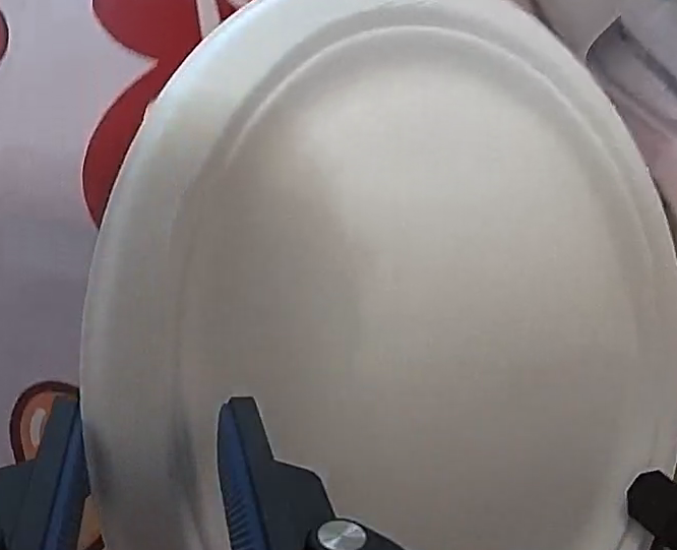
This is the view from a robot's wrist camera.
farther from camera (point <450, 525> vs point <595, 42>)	point <595, 42>
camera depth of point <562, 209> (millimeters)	210
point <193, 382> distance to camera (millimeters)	129
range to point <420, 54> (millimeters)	179
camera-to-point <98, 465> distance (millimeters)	106
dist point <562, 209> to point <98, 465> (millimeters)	171
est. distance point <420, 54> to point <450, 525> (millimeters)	134
